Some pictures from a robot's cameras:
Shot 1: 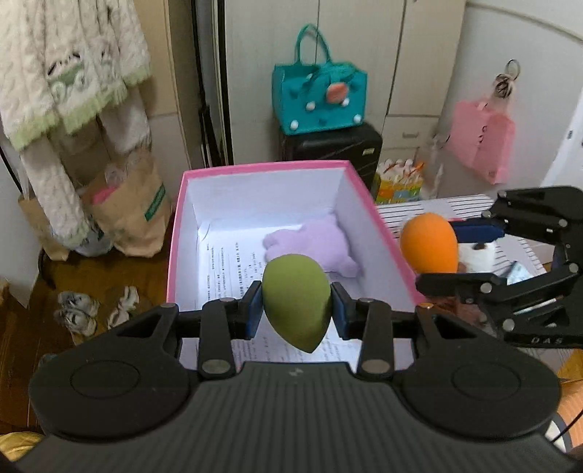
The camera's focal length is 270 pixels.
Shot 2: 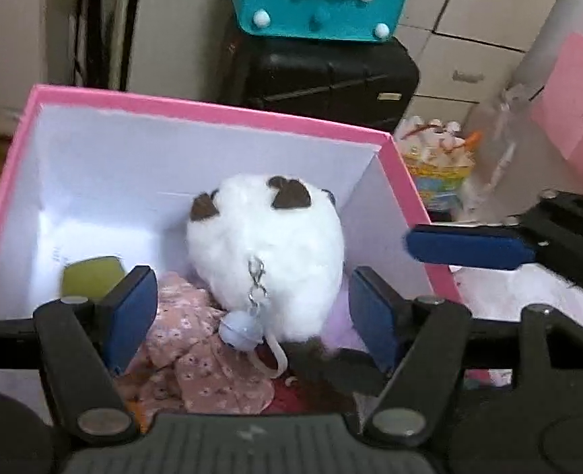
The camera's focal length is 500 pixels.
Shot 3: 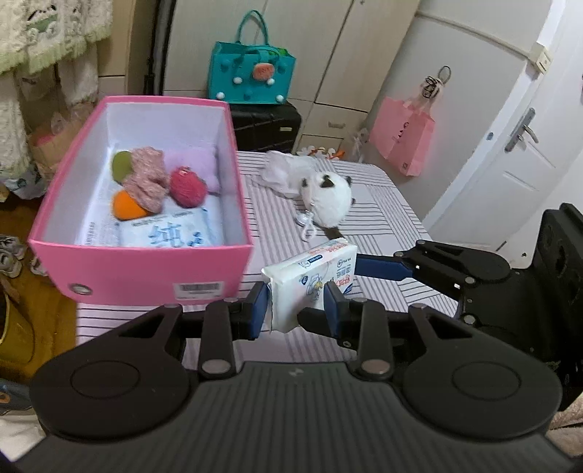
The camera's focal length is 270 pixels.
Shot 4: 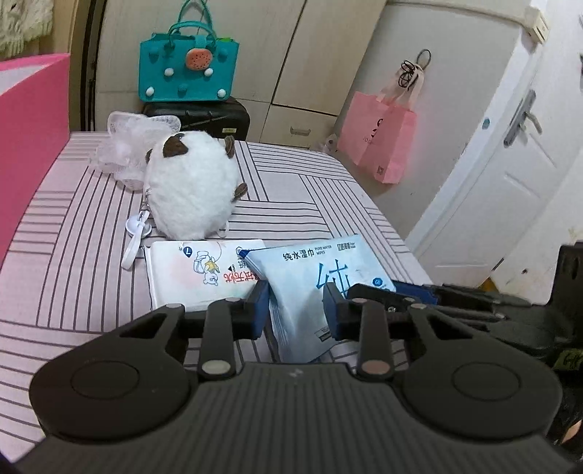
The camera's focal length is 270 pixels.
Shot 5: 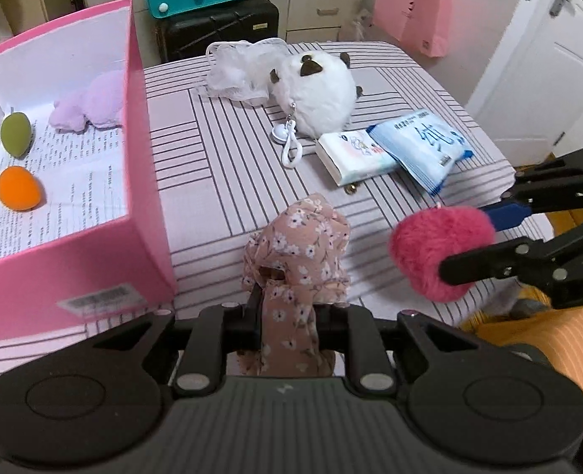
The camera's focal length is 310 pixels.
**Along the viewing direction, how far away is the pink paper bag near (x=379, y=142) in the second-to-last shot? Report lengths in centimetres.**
roughly 86.7cm

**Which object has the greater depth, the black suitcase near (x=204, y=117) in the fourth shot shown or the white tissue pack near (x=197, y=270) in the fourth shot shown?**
the black suitcase

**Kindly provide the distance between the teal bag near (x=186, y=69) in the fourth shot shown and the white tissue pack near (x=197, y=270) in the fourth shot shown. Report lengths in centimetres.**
roughly 74.2cm

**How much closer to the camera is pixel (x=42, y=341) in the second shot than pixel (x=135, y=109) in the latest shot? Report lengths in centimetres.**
9.0cm

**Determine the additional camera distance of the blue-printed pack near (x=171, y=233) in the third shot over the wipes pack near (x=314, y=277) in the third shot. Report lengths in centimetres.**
roughly 13.5cm

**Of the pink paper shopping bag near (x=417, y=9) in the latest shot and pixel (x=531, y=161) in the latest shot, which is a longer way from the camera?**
pixel (x=531, y=161) in the latest shot

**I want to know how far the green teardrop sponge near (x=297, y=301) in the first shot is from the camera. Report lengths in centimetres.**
roughly 13.6cm

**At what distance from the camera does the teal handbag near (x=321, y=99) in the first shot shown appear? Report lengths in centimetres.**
roughly 78.0cm

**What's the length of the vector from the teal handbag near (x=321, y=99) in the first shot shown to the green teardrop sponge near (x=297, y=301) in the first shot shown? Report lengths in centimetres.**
roughly 77.9cm

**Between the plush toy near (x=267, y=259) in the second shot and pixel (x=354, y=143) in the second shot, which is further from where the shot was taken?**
pixel (x=354, y=143) in the second shot

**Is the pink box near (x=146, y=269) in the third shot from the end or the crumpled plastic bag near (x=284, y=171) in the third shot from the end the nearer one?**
the pink box

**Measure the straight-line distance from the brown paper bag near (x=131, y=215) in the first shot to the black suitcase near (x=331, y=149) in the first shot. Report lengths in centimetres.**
roughly 71.7cm

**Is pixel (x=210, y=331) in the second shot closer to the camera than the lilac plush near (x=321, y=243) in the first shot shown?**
yes

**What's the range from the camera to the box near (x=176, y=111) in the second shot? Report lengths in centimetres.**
roughly 25.2cm

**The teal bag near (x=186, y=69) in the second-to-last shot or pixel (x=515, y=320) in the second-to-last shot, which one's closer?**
pixel (x=515, y=320) in the second-to-last shot

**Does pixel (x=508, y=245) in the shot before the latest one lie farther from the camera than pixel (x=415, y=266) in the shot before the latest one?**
yes

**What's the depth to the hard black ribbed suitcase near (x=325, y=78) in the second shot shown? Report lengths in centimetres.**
roughly 82.0cm

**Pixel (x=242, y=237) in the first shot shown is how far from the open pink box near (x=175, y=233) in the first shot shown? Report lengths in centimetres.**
roughly 14.0cm

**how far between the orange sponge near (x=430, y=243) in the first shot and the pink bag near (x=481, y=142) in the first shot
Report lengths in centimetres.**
roughly 103.1cm

